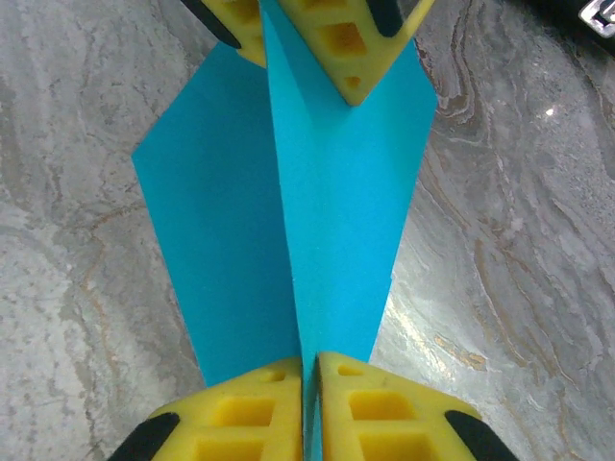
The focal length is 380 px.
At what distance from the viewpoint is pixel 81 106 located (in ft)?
0.40

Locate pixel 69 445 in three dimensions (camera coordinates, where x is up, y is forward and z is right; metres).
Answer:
(-0.053, 0.092, -0.059)

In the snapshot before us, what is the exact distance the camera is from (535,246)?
0.17m

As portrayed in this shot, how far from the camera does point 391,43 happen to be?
0.251ft

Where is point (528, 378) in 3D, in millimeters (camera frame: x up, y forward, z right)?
(-58, 145, 86)

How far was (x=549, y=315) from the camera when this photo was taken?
161 millimetres

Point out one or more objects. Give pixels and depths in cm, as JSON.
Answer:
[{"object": "marble worktop", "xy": [77, 289], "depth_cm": 10.4}]

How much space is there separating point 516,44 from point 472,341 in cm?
18.9

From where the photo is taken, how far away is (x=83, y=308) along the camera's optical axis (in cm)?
10.3

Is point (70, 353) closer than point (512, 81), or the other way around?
point (70, 353)

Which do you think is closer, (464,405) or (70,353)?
(464,405)

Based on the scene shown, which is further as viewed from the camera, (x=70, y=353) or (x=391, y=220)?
(x=391, y=220)

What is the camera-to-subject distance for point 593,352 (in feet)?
0.53

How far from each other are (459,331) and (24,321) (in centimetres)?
14.0

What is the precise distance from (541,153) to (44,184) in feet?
0.73

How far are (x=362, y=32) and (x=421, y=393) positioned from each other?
2.82 inches

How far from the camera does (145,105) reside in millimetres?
130

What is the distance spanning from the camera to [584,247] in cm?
18.4
